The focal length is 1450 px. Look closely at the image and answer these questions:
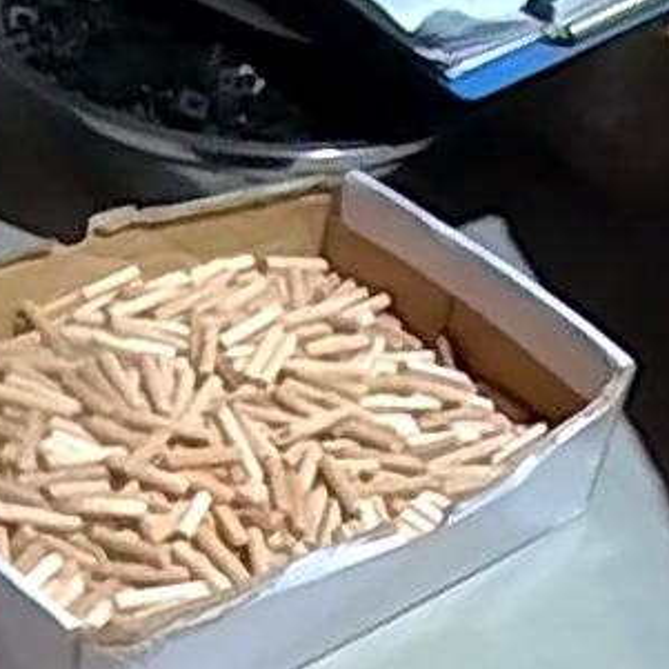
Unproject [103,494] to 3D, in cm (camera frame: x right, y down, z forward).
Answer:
(-7.5, 5.2, 46.7)

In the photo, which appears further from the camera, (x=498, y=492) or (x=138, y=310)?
(x=138, y=310)

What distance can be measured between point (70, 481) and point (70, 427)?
2.4 centimetres

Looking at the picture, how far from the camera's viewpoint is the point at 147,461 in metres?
0.48

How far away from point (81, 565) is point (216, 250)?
0.17m

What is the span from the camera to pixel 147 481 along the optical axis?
0.47 m

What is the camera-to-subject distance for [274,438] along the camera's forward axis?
19.79 inches

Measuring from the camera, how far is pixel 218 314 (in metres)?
0.55

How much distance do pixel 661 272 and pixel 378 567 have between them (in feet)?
1.12

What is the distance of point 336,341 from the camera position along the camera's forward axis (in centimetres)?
55.7

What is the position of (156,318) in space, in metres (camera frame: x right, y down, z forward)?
(-0.067, -0.006, 0.540)

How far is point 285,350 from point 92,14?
22.3 centimetres

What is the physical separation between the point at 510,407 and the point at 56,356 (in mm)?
172

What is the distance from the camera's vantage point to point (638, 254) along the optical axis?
0.73 meters

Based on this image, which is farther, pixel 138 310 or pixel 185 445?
pixel 138 310

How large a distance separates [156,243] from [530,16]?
0.578 ft

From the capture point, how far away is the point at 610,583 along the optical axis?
510 mm

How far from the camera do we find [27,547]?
1.485 ft

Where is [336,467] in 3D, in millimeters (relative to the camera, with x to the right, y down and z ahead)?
(1, 46, 500)

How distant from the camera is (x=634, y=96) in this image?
73.6 centimetres

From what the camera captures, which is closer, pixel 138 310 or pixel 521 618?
pixel 521 618
